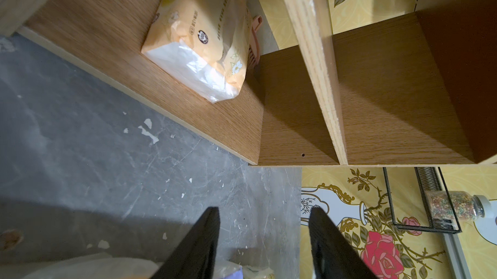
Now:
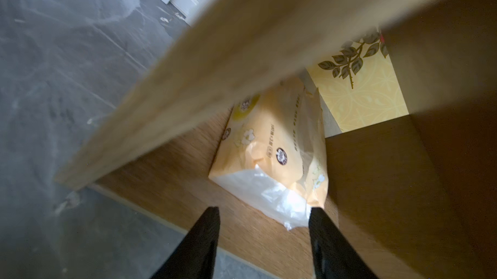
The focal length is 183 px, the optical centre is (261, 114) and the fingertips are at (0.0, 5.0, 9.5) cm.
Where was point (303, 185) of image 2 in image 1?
[222, 64]
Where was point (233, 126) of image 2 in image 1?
[161, 11]
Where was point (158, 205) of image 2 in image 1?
[95, 61]
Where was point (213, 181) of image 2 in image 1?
[146, 57]
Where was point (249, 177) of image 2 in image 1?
[175, 48]
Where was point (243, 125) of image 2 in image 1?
[170, 9]
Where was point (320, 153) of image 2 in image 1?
[240, 46]
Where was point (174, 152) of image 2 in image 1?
[103, 23]
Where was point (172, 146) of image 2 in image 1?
[100, 16]
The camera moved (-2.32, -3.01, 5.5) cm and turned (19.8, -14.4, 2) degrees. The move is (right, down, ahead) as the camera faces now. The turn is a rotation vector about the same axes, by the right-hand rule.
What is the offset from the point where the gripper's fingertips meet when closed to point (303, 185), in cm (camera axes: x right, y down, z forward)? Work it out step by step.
Match in image 1: (222, 64)
Lens distortion: small, but non-square pixels can throw off triangulation
Depth by eye ≈ 13.7 cm
Right of the camera ≈ 3.2 cm
Down from the camera ≈ 5.0 cm
Offset = (right, down, depth) − fingertips = (3.2, 5.0, 13.7) − (0.0, 5.0, 9.5) = (3.2, 0.0, 4.2) cm
Between the fingers? no
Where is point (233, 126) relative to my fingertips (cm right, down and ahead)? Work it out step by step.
Match in image 1: (161, 11)
Lens distortion: small, but non-square pixels can throw off triangulation
Depth by eye ≈ 15.0 cm
Right of the camera = (x − centre x) × depth ÷ focal length = (233 − 261) × 15.0 ÷ 183 = -2.3 cm
Down from the camera = (y − centre y) × depth ÷ focal length = (126 − 114) × 15.0 ÷ 183 = 1.0 cm
Offset = (right, down, depth) − fingertips = (-2.3, 1.0, 15.0) − (0.0, 5.0, 9.5) = (-2.3, -4.0, 5.5) cm
Between the fingers? no
